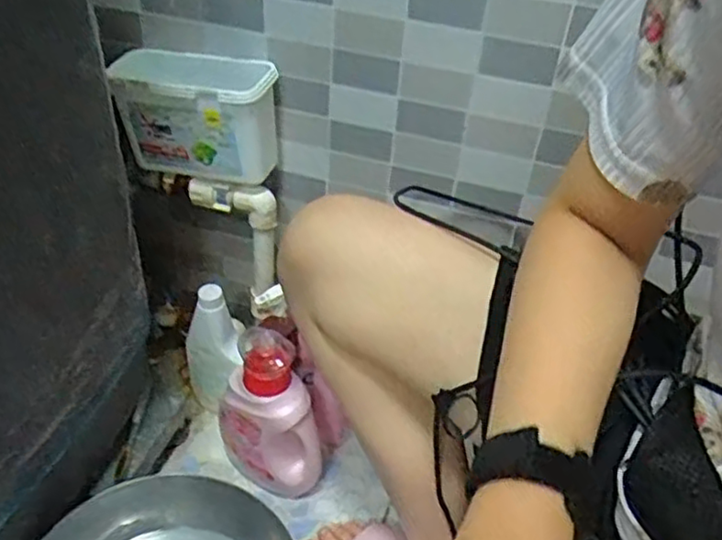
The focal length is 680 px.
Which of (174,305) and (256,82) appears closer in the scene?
(256,82)

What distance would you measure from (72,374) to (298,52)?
0.401 metres

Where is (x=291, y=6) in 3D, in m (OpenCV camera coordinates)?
(-0.072, -0.271, 0.695)

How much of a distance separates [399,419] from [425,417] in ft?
0.080

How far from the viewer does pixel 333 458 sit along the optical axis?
88.9cm

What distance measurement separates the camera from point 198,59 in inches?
28.84

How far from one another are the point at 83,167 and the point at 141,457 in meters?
0.350

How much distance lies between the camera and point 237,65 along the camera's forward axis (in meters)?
0.723

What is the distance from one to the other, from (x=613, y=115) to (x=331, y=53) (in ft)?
1.376

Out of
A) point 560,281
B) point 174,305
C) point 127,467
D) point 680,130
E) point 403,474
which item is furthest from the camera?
point 174,305

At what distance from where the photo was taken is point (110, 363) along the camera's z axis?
70.1 centimetres

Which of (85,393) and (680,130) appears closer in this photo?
(680,130)

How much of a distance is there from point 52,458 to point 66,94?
365 millimetres

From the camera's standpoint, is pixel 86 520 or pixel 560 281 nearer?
pixel 560 281

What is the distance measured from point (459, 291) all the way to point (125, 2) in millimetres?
508

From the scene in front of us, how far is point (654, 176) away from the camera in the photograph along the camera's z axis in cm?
34.6

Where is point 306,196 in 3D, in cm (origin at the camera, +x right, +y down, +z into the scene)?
(-6.8, -9.2, 84.5)

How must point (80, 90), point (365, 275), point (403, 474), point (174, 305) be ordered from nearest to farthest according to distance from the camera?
point (365, 275), point (403, 474), point (80, 90), point (174, 305)

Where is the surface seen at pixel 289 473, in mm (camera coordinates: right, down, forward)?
(-88, 249, 830)

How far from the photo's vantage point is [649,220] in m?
0.370

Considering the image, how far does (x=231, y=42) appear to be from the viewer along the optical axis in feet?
2.406

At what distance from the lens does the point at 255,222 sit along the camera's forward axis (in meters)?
0.786

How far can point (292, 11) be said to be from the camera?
698mm
